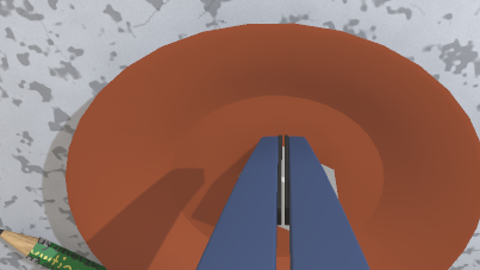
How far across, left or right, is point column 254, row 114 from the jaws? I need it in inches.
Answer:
Lining my fingers up with point column 254, row 114 takes a sideways move of 0.5 inches left.
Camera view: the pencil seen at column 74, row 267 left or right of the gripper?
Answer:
Relative to my fingers, the pencil seen at column 74, row 267 is on my left.
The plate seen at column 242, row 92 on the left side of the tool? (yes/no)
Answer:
Yes.
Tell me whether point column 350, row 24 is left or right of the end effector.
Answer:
In the photo, point column 350, row 24 is found to the right of the gripper.
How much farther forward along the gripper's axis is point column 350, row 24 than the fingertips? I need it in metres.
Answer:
The approach-axis offset between the TCP and point column 350, row 24 is 0.038 metres.
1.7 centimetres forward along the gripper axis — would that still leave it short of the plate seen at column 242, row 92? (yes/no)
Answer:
Yes.
